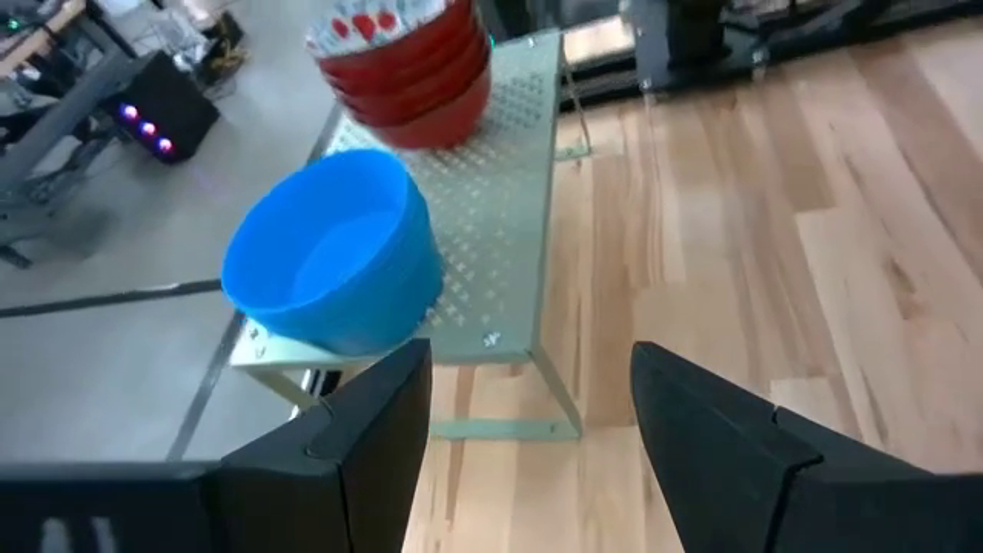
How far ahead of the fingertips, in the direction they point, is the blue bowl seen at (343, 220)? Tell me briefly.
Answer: Something like 23.2 cm.
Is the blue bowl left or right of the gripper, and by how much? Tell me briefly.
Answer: Looks like 11.4 cm to the left.
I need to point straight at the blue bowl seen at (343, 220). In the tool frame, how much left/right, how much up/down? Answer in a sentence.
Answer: The gripper should go 11.4 cm to the left and 2.1 cm down.
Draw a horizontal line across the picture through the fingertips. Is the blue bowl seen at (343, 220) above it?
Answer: Yes.
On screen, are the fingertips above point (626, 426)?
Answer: Yes.
